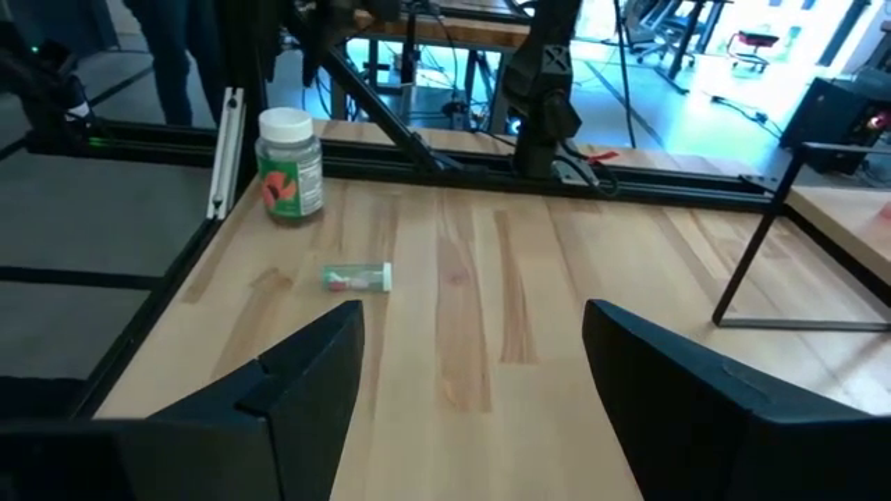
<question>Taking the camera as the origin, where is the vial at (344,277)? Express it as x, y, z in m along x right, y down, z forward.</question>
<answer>(-0.091, 0.030, 0.421)</answer>
